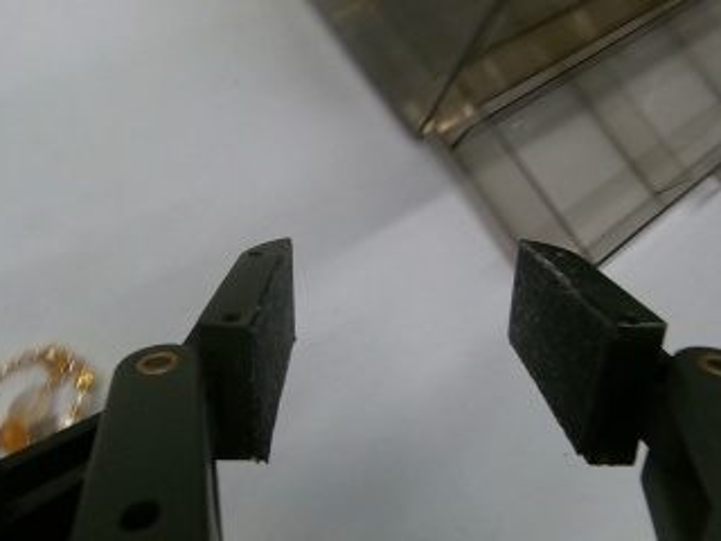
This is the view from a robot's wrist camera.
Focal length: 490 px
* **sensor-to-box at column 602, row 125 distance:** 0.216 m
